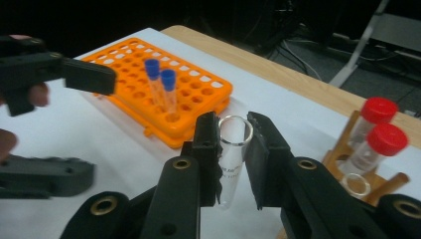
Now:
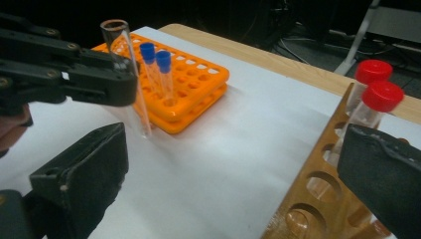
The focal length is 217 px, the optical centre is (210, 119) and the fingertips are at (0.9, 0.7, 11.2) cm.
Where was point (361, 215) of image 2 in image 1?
out of view
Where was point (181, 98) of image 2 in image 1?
[184, 111]
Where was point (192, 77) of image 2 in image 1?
[195, 90]
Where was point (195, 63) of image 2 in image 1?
[199, 74]
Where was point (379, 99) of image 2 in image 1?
[384, 143]
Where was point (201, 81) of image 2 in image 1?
[204, 95]
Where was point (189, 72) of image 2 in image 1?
[193, 84]
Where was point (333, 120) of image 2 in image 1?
[335, 152]
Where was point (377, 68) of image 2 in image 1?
[382, 107]
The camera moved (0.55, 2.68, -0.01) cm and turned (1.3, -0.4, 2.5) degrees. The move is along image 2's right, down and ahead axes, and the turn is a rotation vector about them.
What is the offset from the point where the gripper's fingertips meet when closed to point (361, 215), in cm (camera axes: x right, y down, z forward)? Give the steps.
Same point in image 1: out of view, so can't triangulate
Estimated depth ≈ 13.4 cm
Right of the camera ≈ 9.5 cm
Down from the camera ≈ 6.0 cm
Offset = (right, down, depth) - fingertips = (9.5, 6.0, 13.4) - (0.9, 0.7, 11.2) = (8.6, 5.3, 2.2) cm
Is that point where the fingertips would close? no
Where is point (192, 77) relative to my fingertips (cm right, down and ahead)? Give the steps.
Same point in image 1: (195, 90)
Lens distortion: small
Without the rotation = (195, 90) rotated by (-1.3, 0.4, -2.5) degrees = (195, 96)
Parallax in y = 96 - 77 = 19 px
Pixels from centre = 96 - 119 = -23 px
Depth = (focal length * move down - pixels from centre * move ahead) / parallax = (217 * 2.68 - (-23) * (-0.01)) / 19 = (581.56 - 0.23) / 19 = 581.33 / 19 = 30.6 cm
Right of the camera = (x - centre x) * depth / focal length = (192 - 210) * 30.6 / 217 = -2.5 cm
Down from the camera = (y - centre y) * depth / focal length = (77 - 119) * 30.6 / 217 = -5.9 cm
Offset = (right, down, depth) - fingertips = (-2.5, -5.9, 30.6) - (0.9, 0.7, 11.2) = (-3.4, -6.6, 19.4) cm
Is that point where the fingertips would close? no
